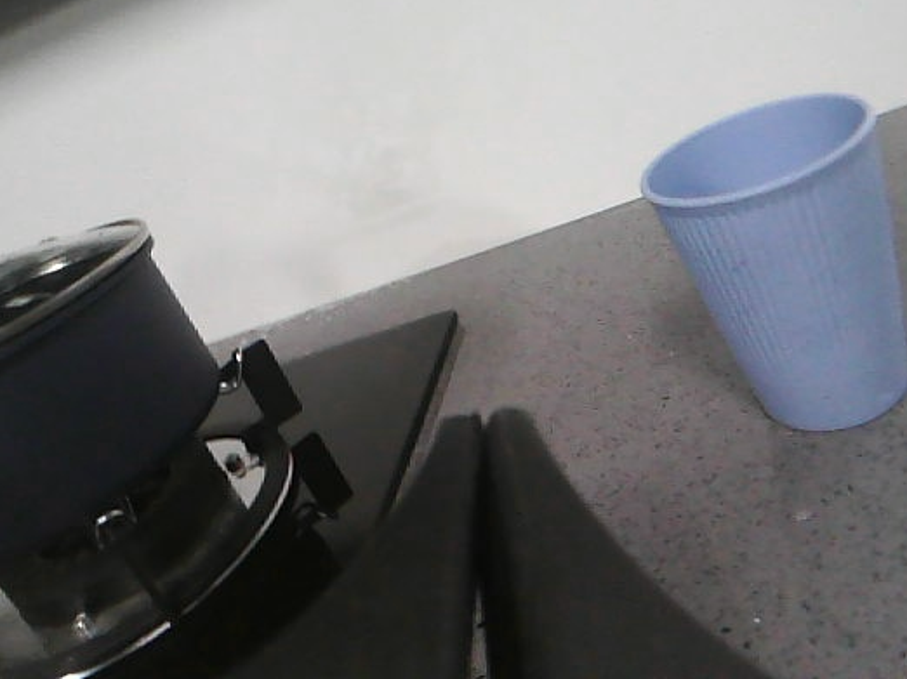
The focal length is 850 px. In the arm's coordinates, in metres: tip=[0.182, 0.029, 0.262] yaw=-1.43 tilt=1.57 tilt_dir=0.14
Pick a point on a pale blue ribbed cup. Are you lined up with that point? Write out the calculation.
Pale blue ribbed cup: at (791, 263)
Where the gripper would land if lowered vertically: below the picture
Gap right in the picture ≈ 0.077 m
Gap up in the picture ≈ 0.164 m
Picture right, in the arm's axes = (cos(yaw), sin(yaw)) = (cos(-1.43), sin(-1.43)) = (0.140, -0.990)
Picture up, in the arm's axes = (-sin(yaw), cos(yaw)) = (0.990, 0.140)
Move = gap right · picture right + gap up · picture up = 0.077 · (0.140, -0.990) + 0.164 · (0.990, 0.140) = (0.173, -0.053) m
Goal = tip + move = (0.182, 0.029) + (0.173, -0.053) = (0.355, -0.024) m
Distance to move = √(0.173² + (-0.053)²) = 0.181 m
Lined up (within 0.02 m)? 0.181 ≥ 0.02, so no
